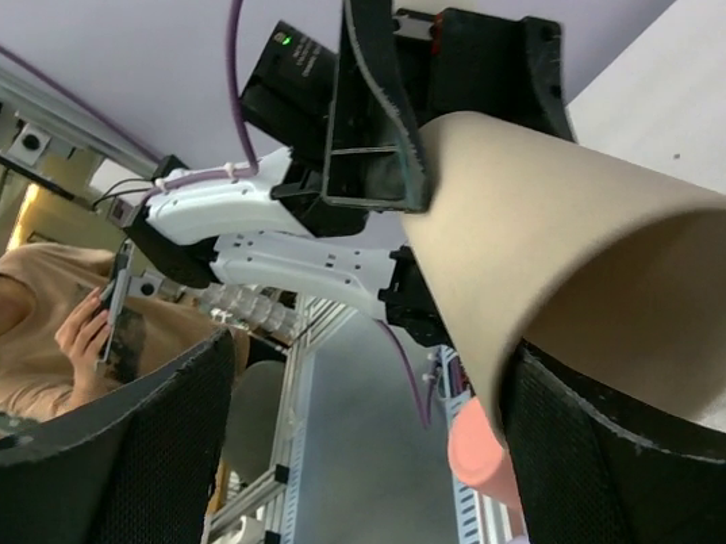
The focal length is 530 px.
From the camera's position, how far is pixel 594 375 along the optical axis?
171mm

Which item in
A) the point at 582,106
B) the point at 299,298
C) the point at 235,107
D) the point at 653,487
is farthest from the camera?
the point at 299,298

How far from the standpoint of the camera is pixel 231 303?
3.458ft

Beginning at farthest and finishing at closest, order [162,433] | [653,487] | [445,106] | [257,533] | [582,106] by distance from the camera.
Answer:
1. [257,533]
2. [582,106]
3. [445,106]
4. [162,433]
5. [653,487]

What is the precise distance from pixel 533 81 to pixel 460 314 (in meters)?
0.147

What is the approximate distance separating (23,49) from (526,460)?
0.859 metres

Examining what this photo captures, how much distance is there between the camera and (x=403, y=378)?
735 mm

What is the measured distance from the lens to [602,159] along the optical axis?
14.7 cm

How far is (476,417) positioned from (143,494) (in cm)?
29.2

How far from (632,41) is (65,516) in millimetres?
799

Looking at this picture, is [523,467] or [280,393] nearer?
[523,467]

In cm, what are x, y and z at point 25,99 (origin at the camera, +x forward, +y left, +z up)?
(73.3, 47.1, 24.1)

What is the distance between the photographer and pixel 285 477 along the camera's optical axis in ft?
2.887

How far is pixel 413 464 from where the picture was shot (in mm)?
630

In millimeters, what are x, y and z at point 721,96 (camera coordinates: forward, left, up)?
(490, -340, 166)

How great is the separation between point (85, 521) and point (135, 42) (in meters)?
0.772

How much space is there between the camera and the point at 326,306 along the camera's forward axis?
1.108 metres

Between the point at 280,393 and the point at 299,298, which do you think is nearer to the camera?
the point at 280,393

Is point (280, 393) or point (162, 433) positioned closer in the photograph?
point (162, 433)

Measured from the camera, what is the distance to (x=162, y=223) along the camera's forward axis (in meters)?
0.507

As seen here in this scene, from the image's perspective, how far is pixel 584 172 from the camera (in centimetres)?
13.9

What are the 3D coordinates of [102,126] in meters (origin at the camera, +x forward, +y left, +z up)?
(0.781, 0.387, 0.215)

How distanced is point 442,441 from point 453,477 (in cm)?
4.9
